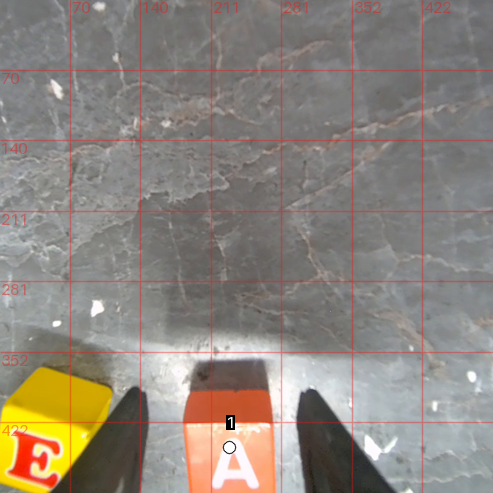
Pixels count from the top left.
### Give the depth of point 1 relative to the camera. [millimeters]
roughly 96 mm

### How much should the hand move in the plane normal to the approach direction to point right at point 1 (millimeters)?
right by 0 mm; down by 12 mm

